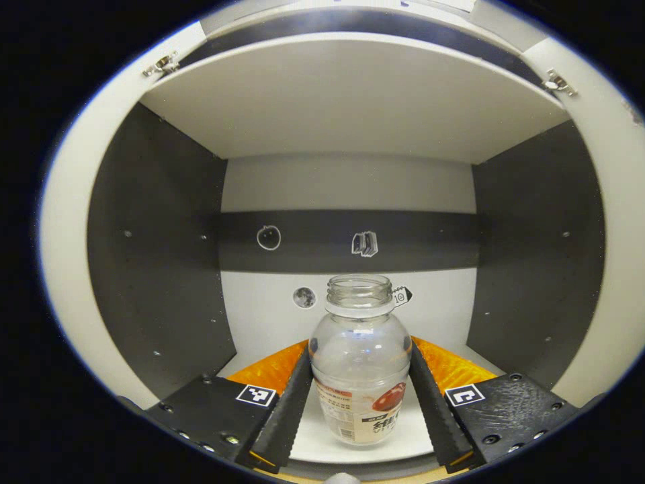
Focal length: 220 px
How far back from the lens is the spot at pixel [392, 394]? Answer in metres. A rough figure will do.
The spot at pixel [392, 394] sits about 0.09 meters away.
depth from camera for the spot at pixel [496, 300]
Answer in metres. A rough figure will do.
It's 0.25 meters away.
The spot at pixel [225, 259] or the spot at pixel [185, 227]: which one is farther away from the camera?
Looks like the spot at pixel [225, 259].
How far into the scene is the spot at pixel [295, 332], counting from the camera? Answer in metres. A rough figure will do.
About 0.33 meters.
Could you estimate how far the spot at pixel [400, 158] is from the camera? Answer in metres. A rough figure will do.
Depth: 0.33 meters.
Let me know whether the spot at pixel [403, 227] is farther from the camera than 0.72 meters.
No
